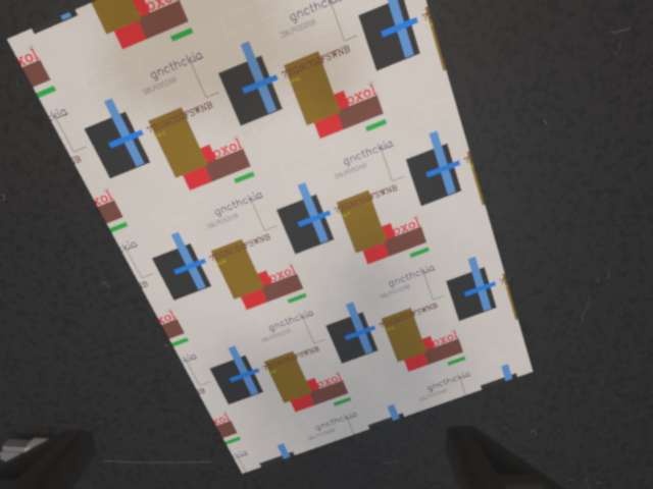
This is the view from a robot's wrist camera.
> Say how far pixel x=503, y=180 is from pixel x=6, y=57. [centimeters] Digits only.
27.9
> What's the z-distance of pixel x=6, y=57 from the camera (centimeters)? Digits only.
23.2
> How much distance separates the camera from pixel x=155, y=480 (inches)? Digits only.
12.1
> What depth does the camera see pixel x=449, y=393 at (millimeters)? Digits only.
298
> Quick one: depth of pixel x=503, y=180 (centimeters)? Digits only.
26.1
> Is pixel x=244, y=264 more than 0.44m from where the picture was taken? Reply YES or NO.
NO
